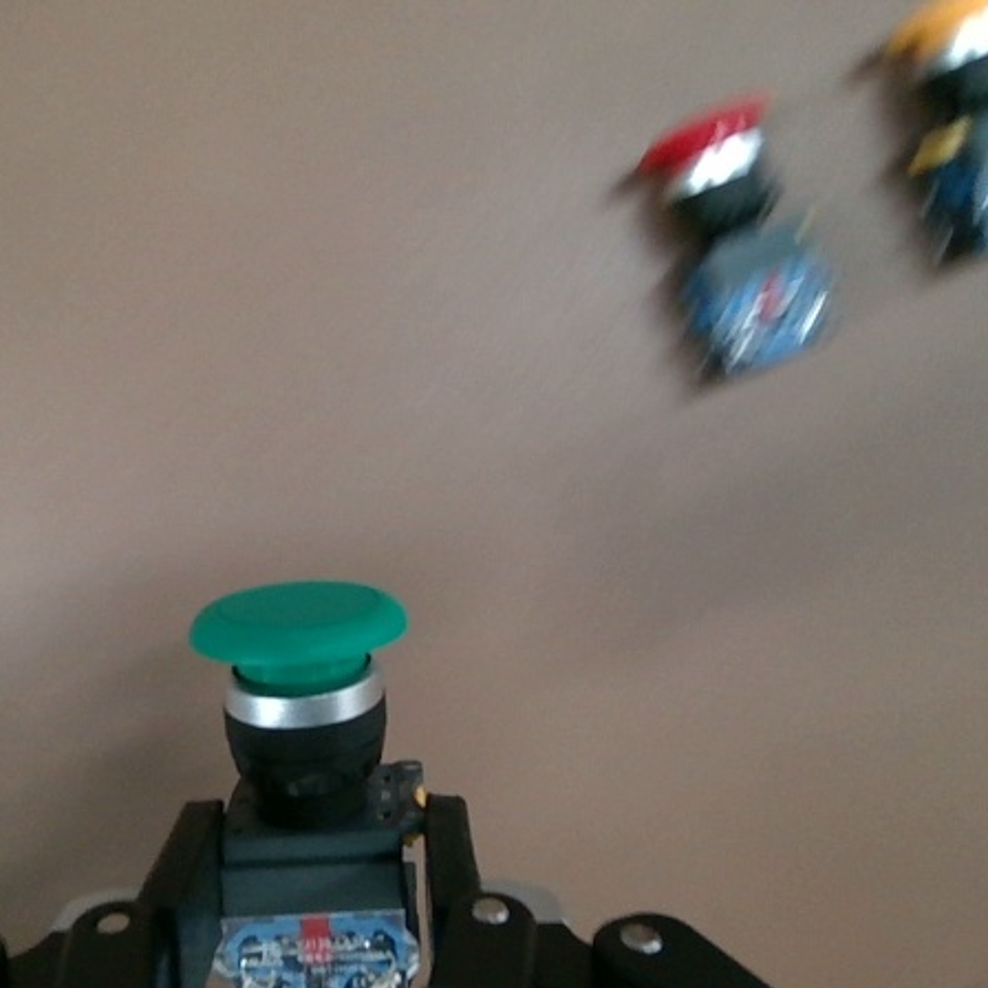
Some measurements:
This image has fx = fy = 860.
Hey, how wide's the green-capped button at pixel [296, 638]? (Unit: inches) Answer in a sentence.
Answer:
Edge to edge, the green-capped button at pixel [296, 638] spans 1.4 in.
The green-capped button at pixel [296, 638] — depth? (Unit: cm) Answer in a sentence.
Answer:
Along the camera's viewing axis, the green-capped button at pixel [296, 638] is 14.7 cm out.
